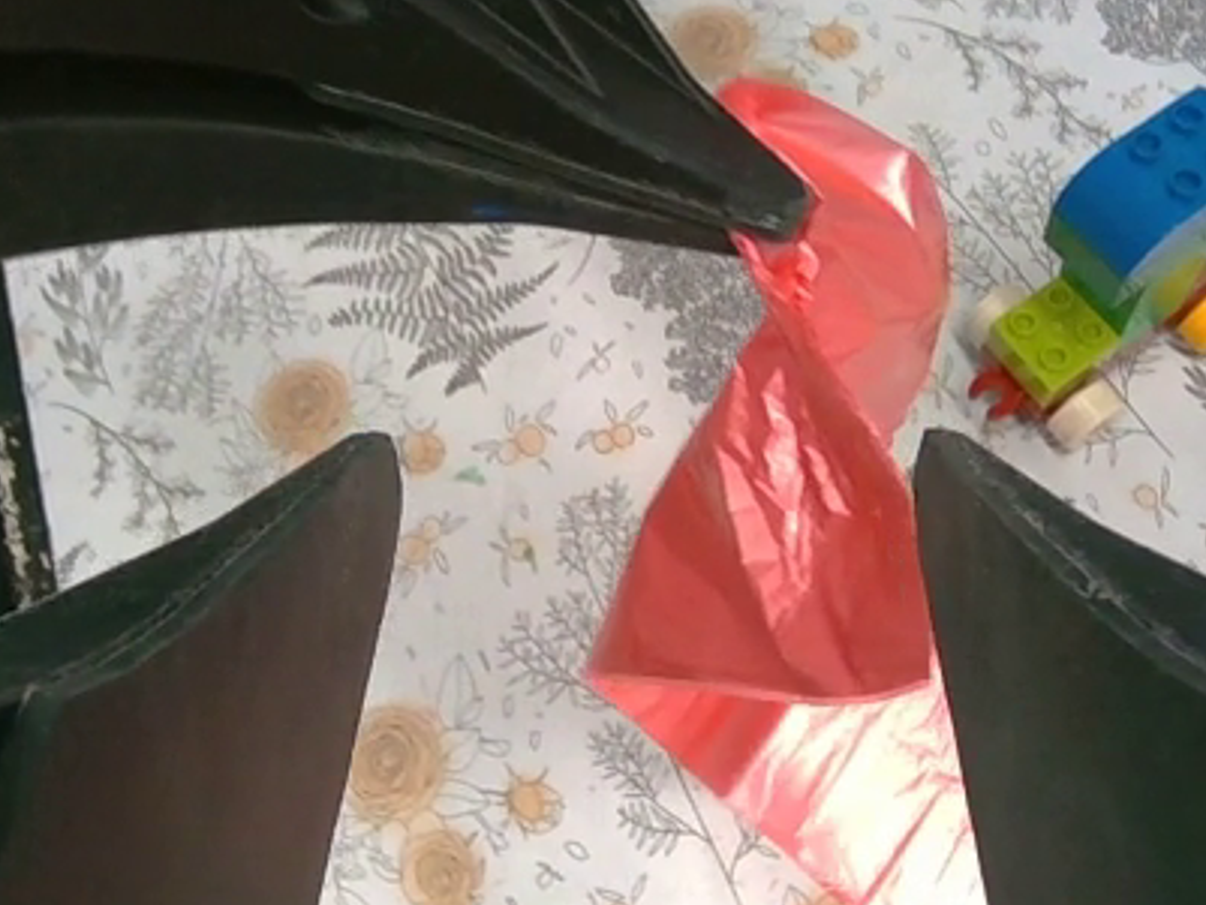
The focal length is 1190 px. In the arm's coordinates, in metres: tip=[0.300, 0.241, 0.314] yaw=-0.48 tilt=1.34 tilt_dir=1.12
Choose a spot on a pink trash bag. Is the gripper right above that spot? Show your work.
Pink trash bag: at (768, 626)
Going straight down, the gripper lands at: (696, 573)
Offset right in the picture: about 0.013 m
Offset up in the picture: about -0.011 m
Picture right, in the arm's axes = (cos(yaw), sin(yaw)) = (cos(-0.48), sin(-0.48)) = (0.887, -0.462)
Picture up, in the arm's axes = (-sin(yaw), cos(yaw)) = (0.462, 0.887)
Move = offset right * picture right + offset up * picture up = 0.013 * (0.887, -0.462) + (-0.011) * (0.462, 0.887) = (0.006, -0.016) m
New position = tip + move = (0.300, 0.241) + (0.006, -0.016) = (0.306, 0.225) m
Distance to move = sqrt(0.006^2 + (-0.016)^2) = 0.017 m
Lined up (within 0.02 m)? 0.017 < 0.02, so yes
